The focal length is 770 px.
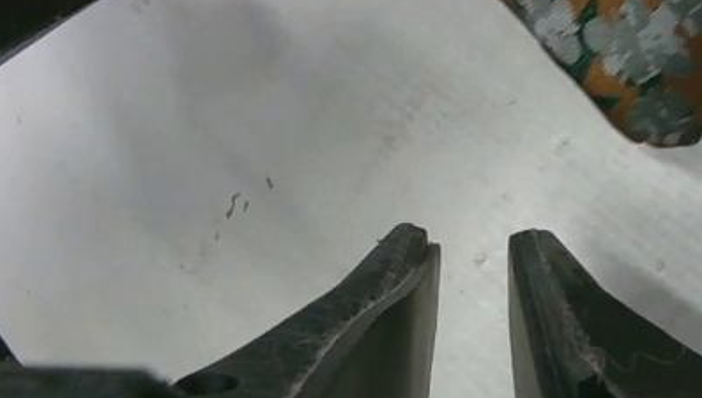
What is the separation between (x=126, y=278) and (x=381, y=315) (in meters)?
0.198

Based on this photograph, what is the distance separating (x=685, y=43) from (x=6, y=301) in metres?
0.275

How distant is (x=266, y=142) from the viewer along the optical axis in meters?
0.242

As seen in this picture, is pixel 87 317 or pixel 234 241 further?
pixel 87 317

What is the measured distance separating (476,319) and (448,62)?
68 millimetres

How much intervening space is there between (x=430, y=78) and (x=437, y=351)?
73 millimetres

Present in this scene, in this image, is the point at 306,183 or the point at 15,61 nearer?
the point at 306,183

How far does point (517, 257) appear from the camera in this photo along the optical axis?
12.1cm

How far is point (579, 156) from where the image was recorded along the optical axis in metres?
0.181

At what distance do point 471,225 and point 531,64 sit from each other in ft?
0.146

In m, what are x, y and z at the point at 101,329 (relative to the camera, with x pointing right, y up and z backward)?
(-0.083, -0.044, -0.285)

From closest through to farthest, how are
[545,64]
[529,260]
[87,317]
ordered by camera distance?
1. [529,260]
2. [545,64]
3. [87,317]

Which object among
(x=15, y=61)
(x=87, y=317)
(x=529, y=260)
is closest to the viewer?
(x=529, y=260)

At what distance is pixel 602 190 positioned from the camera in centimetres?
17.7

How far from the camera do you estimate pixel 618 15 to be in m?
0.137

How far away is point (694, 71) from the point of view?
0.425 ft

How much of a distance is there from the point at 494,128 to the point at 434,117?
0.060ft

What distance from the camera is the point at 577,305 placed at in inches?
3.82

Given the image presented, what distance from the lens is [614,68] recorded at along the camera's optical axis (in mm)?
141

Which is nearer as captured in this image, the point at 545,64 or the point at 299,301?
the point at 545,64

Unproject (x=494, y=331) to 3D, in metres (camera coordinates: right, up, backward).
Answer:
(0.037, -0.034, -0.194)

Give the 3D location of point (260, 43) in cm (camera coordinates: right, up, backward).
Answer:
(-2.7, 4.8, -24.4)

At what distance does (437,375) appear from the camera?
8.04 inches
